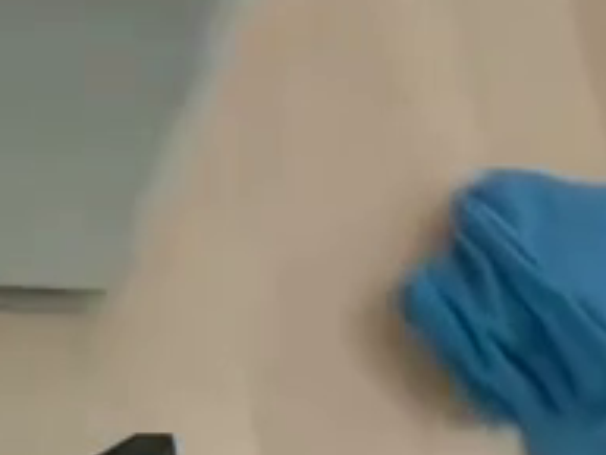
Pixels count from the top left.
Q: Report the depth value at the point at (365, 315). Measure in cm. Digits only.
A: 30.9
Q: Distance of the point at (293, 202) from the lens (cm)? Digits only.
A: 31.3
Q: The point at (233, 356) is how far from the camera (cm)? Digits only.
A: 29.6
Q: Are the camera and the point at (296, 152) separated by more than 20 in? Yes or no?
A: no
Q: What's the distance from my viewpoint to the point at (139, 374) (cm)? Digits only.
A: 28.7
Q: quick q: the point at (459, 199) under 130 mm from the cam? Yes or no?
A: no
